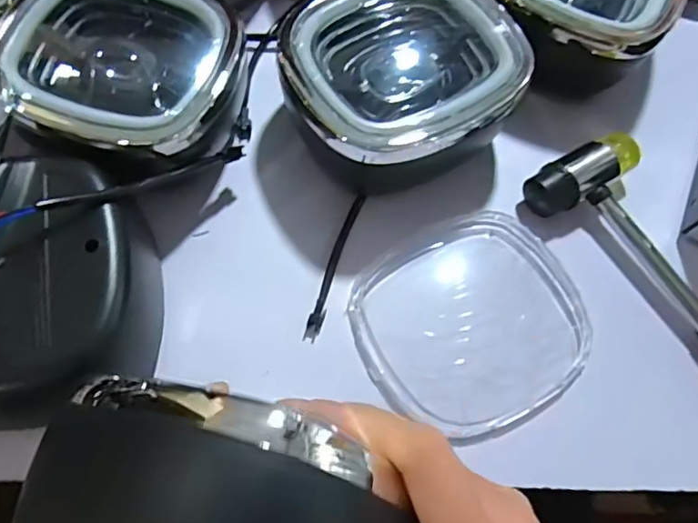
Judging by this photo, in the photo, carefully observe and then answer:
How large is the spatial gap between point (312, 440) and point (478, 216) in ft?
0.834

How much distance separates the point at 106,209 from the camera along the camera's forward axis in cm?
30.9

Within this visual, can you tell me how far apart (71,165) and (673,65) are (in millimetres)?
466

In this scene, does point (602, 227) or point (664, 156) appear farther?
point (664, 156)

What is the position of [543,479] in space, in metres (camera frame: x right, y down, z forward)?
(0.113, 0.127, 0.330)

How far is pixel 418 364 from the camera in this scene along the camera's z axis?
346 millimetres

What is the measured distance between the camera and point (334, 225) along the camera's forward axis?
15.03 inches

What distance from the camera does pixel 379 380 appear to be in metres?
0.343

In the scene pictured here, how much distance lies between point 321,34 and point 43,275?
225 mm

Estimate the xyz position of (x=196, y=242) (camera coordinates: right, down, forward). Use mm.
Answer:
(-104, -13, 373)

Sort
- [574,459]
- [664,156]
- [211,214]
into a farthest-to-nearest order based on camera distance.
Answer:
[664,156] > [211,214] > [574,459]

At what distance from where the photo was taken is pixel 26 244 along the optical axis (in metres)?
0.291

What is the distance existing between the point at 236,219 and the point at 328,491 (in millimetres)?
242

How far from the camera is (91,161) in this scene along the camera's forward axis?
1.062 feet

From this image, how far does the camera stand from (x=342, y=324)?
35.8 centimetres

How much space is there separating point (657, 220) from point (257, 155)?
29.4cm

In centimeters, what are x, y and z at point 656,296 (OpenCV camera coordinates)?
(20.0, 2.3, 37.2)

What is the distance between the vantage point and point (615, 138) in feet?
1.301

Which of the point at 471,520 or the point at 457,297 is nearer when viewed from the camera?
the point at 471,520

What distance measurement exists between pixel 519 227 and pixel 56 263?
0.291 metres

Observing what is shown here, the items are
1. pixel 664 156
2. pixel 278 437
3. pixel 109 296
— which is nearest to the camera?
pixel 278 437

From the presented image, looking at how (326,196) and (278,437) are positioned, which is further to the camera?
(326,196)

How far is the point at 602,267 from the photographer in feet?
1.245
